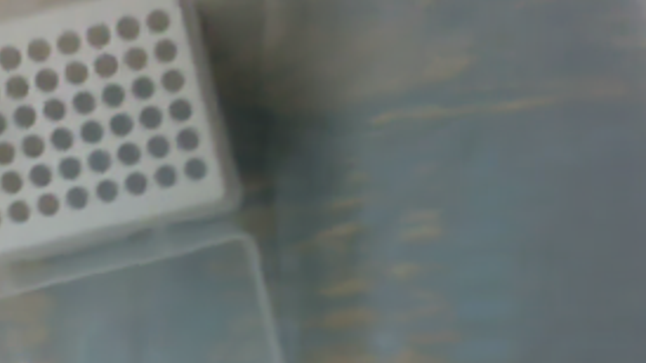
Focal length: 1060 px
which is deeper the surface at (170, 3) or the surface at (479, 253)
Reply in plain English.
Checking the surface at (170, 3) against the surface at (479, 253), the farther from the camera turns out to be the surface at (479, 253).
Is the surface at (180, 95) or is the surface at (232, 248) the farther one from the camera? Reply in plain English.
In this photo, of the surface at (180, 95) and the surface at (232, 248), the more distant one is the surface at (232, 248).
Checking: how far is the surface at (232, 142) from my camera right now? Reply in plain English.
Along the camera's viewing axis, the surface at (232, 142) is 41.8 cm out.
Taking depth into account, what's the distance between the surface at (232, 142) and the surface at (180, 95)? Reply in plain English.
The surface at (180, 95) lies at a distance from the surface at (232, 142) of about 5.8 cm.
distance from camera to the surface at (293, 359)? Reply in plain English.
The surface at (293, 359) has a depth from the camera of 42.5 cm.
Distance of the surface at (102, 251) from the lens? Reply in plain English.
In this image, the depth of the surface at (102, 251) is roughly 41.2 cm.
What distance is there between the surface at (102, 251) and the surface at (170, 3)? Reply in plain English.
The estimated distance from the surface at (170, 3) to the surface at (102, 251) is 10.6 cm.
